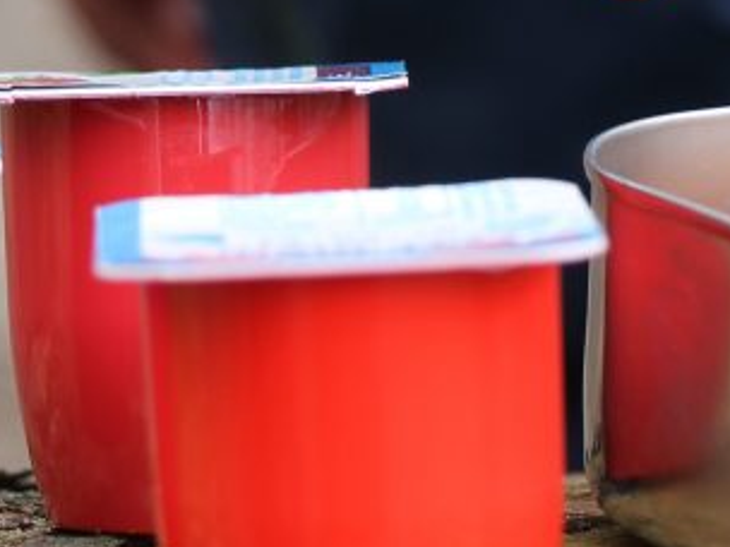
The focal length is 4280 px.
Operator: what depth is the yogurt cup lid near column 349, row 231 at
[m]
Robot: About 0.526 m.
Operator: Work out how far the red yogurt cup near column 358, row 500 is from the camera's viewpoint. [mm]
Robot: About 524 mm.
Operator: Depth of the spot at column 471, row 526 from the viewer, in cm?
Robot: About 52.8 cm.
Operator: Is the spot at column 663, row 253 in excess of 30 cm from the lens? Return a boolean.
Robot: True
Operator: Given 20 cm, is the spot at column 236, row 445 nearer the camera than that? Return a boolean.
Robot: False
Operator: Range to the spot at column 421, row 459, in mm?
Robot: About 525 mm.
